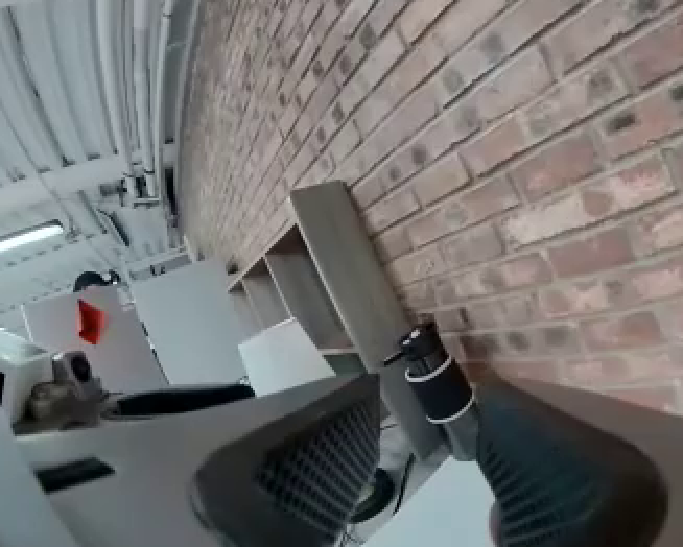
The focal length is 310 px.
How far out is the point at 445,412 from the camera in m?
0.494

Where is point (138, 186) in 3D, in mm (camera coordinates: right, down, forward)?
(-1904, -726, 2772)

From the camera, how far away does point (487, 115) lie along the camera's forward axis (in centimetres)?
34.8

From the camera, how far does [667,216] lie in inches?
8.49

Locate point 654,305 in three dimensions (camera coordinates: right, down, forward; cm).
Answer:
(35.9, 5.4, 25.9)

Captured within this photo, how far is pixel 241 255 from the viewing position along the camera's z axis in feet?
5.447

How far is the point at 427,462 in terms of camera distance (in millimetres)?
585

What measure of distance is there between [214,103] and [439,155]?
124.6cm

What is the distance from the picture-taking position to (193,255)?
3.055m

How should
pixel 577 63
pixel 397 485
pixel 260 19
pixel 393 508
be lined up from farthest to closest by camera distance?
pixel 260 19
pixel 397 485
pixel 393 508
pixel 577 63

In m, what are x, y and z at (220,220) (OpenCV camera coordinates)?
(-0.701, -0.288, 1.822)

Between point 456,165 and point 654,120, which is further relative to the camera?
point 456,165

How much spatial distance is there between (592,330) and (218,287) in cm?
167.8

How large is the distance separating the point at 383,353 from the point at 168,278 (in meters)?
1.373

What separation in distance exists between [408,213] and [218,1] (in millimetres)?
1197

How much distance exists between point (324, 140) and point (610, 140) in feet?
1.885

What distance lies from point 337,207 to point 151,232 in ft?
12.340

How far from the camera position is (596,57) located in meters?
0.211

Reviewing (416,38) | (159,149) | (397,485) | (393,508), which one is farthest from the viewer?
(159,149)

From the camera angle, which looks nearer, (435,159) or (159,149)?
(435,159)

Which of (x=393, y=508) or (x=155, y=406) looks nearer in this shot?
(x=155, y=406)

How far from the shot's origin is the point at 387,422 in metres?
0.804

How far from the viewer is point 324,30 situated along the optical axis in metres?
0.545
